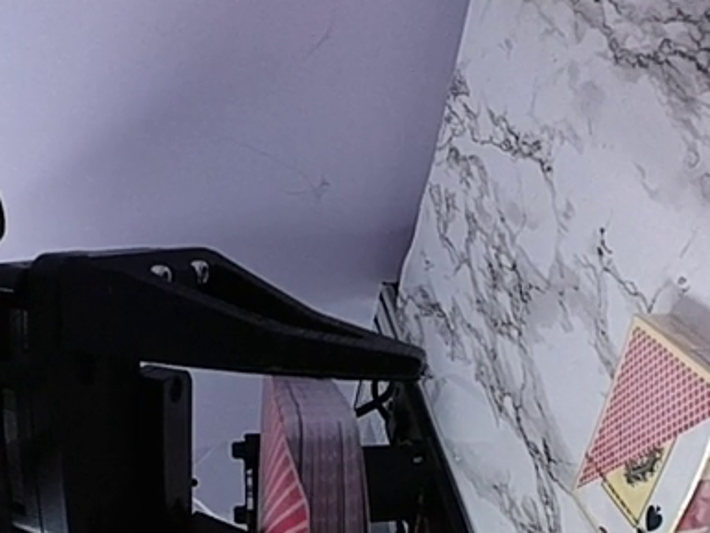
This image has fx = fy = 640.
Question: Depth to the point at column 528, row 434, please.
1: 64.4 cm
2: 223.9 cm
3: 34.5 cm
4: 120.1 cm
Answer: 3

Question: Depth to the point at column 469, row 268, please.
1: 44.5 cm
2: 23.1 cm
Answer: 1

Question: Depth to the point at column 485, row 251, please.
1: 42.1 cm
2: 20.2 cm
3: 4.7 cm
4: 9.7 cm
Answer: 1

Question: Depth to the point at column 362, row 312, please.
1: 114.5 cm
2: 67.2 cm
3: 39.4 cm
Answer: 2

